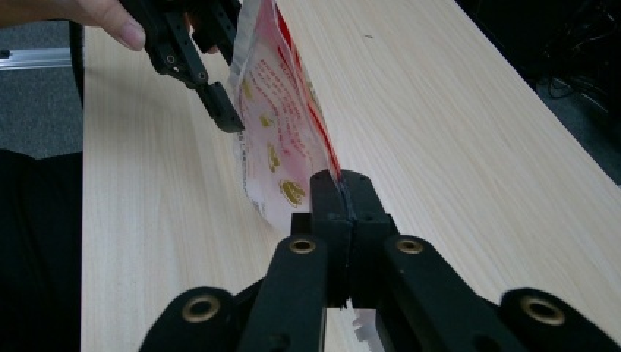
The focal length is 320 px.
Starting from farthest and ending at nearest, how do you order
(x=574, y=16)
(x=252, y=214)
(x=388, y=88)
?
1. (x=574, y=16)
2. (x=388, y=88)
3. (x=252, y=214)

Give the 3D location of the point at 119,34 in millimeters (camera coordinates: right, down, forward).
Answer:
(-119, -88, 197)

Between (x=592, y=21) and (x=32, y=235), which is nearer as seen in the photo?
(x=32, y=235)

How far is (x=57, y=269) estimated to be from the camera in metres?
0.33

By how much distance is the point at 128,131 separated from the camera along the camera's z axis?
33.0cm

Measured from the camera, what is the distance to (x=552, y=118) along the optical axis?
45.4 cm

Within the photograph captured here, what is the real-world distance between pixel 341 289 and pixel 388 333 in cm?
1.7

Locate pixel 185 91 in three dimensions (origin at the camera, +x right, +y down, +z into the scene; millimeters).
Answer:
(-145, -97, 370)

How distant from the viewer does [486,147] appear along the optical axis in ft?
1.32

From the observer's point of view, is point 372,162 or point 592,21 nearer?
point 372,162

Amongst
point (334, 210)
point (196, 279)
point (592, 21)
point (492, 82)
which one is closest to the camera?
point (334, 210)

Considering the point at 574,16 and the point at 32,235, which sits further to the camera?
the point at 574,16

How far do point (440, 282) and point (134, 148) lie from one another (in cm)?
33.3

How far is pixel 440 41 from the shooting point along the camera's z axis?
0.51m

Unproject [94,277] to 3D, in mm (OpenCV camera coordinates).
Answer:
(-174, 83, 256)

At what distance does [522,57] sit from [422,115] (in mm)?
1315

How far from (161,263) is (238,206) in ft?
0.27

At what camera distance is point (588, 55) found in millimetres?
1529

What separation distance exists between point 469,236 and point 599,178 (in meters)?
0.23

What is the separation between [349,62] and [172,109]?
9.52 inches

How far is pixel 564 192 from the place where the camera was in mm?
385

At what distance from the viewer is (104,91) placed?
352 millimetres

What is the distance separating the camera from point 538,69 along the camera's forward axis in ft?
4.71
